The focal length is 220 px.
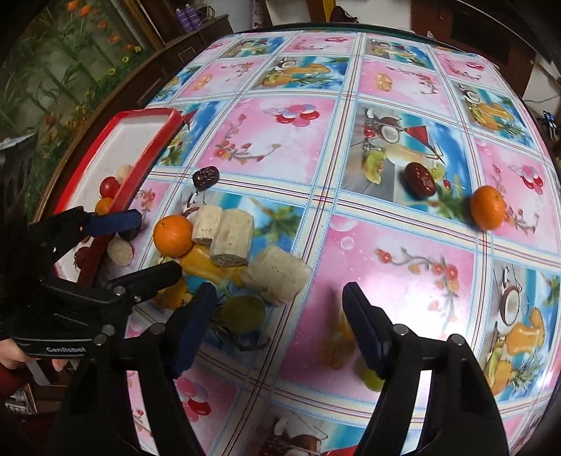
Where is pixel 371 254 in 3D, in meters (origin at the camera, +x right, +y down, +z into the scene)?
(0.063, 0.016, 0.137)

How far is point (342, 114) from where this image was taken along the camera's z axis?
7.55 inches

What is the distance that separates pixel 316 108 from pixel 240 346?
0.233 metres

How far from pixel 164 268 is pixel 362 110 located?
0.229 m

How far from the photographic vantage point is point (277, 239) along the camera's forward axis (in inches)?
6.20

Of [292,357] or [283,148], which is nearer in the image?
[292,357]

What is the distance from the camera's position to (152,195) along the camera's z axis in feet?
0.695

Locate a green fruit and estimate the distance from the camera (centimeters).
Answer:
[243, 312], 12.3 centimeters

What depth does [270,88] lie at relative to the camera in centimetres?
23.9

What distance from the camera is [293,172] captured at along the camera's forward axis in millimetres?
177

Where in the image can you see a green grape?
(373,378)

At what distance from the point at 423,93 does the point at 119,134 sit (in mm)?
493

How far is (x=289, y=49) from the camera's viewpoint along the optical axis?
0.291 m

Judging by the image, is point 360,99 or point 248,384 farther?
point 360,99

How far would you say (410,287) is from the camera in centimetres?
12.2

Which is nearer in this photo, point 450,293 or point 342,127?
point 450,293

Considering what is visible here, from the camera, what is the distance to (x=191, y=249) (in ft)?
0.546

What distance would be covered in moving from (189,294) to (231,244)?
0.063 metres

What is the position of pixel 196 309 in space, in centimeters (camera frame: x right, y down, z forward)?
(-3.7, 3.5, 8.7)
